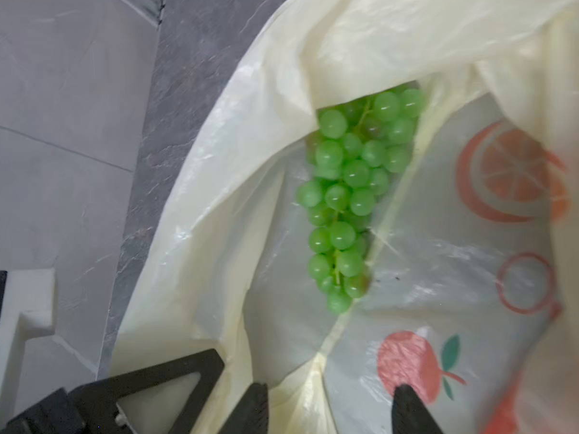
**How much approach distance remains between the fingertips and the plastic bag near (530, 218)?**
0.113 m forward.

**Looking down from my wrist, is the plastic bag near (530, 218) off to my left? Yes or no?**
no

